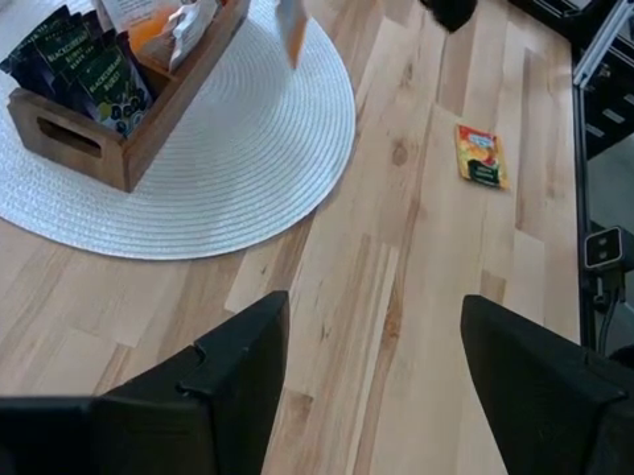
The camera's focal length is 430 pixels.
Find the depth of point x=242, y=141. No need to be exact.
40 cm.

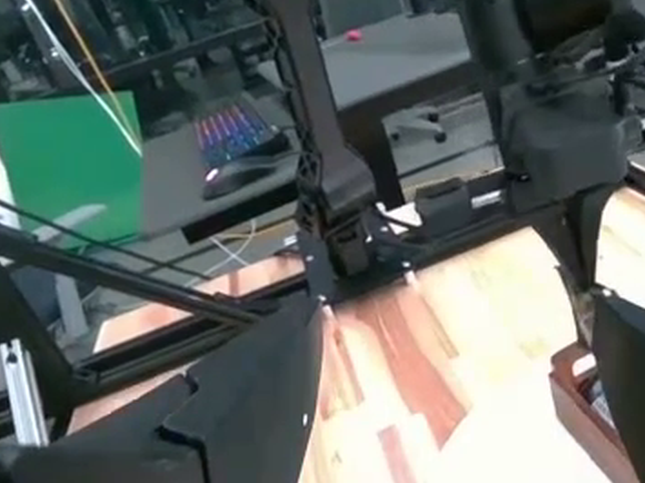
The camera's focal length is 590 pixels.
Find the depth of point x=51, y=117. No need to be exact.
343 cm.

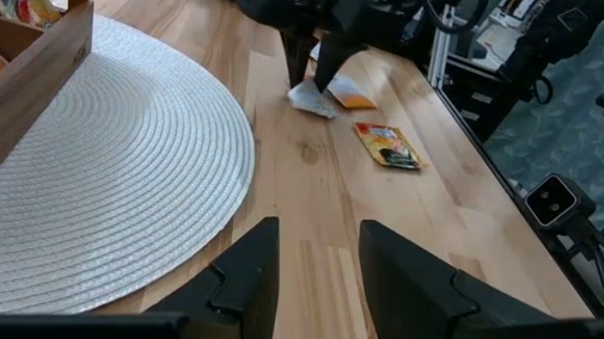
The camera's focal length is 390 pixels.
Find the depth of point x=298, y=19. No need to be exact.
39 cm.

